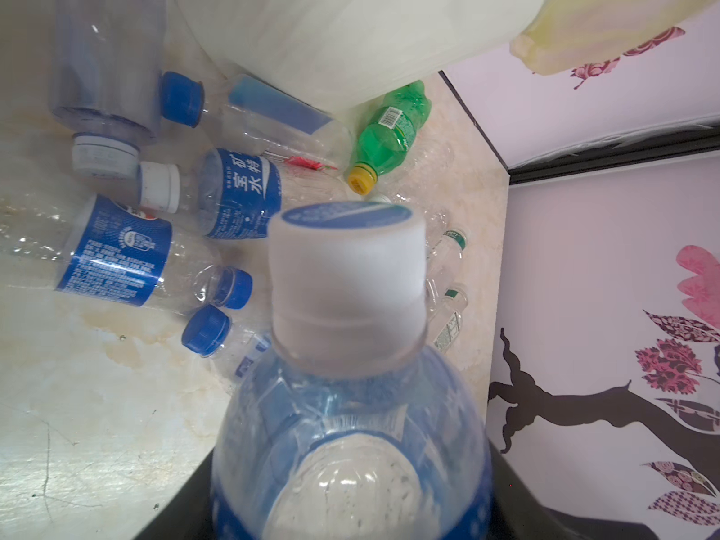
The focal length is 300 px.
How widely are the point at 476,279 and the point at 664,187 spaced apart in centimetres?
40.2

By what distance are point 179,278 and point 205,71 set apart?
17.3cm

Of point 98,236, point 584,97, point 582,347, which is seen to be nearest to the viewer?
point 98,236

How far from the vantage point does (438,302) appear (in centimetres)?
42.3

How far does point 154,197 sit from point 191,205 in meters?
0.02

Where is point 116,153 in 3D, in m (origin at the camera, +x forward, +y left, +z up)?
(0.173, 0.146, 0.065)

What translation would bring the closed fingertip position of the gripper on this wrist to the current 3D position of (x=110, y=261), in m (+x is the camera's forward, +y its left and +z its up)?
(0.064, 0.133, 0.051)

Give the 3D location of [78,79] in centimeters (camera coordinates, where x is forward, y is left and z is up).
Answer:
(15.8, 15.7, 9.9)

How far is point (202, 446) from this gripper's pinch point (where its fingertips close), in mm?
222

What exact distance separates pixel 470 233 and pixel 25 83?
0.61 metres

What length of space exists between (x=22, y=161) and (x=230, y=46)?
15.6cm

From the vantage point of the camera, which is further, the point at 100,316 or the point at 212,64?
the point at 212,64

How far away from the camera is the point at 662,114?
586 mm

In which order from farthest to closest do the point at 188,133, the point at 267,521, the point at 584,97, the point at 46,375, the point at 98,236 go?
1. the point at 584,97
2. the point at 188,133
3. the point at 46,375
4. the point at 98,236
5. the point at 267,521

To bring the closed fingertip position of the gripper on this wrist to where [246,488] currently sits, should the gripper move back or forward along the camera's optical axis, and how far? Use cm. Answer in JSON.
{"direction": "back", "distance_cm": 3.2}

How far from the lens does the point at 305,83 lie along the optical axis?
24.3 centimetres

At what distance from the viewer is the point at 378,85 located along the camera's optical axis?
24.7 cm

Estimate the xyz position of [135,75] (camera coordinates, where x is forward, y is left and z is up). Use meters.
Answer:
(0.176, 0.139, 0.112)

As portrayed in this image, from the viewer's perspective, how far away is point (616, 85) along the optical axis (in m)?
0.55

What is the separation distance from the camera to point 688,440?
520mm

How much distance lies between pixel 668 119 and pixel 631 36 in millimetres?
640

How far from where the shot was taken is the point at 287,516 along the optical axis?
64 mm

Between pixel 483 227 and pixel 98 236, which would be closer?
pixel 98 236

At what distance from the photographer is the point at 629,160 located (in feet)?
2.13

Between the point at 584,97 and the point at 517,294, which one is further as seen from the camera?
the point at 517,294

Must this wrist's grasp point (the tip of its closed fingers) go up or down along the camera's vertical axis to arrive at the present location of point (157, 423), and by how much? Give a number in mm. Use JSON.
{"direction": "down", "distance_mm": 63}

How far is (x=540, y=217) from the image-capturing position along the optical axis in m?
0.75
